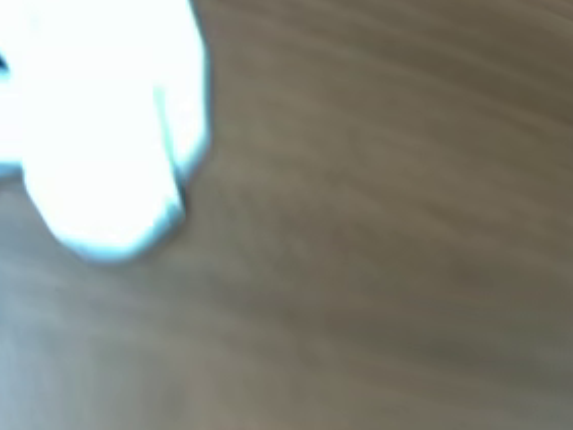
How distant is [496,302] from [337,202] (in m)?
0.08

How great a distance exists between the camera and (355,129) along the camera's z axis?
0.30m

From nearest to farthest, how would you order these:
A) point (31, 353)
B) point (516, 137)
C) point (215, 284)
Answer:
point (31, 353), point (215, 284), point (516, 137)

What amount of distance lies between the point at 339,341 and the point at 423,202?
0.249 ft

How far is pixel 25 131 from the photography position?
0.26 m

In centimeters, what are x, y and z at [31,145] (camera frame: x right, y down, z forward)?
(-9.5, -2.5, 26.1)

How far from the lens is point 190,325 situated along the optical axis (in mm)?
260

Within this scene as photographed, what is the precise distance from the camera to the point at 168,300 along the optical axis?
262mm

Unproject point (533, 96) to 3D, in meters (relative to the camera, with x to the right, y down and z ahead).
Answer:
(0.125, -0.060, 0.330)

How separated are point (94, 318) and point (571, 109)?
250 millimetres

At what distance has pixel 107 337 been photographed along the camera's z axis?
25.3 centimetres

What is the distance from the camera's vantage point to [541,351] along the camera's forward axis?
0.28m

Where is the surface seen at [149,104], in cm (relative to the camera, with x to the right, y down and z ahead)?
(-5.4, -4.4, 27.8)

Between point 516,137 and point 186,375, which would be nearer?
point 186,375

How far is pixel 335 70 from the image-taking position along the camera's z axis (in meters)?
0.31

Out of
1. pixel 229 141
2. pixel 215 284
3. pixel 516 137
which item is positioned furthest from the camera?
pixel 516 137

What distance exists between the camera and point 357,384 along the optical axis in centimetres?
26.2

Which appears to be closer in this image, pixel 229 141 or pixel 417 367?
pixel 417 367

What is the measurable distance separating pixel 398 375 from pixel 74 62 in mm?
180

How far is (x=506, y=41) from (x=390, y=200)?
0.381 feet

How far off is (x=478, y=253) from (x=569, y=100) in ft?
0.34

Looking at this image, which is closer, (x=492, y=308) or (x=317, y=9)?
(x=492, y=308)

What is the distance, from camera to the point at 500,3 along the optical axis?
1.143 feet
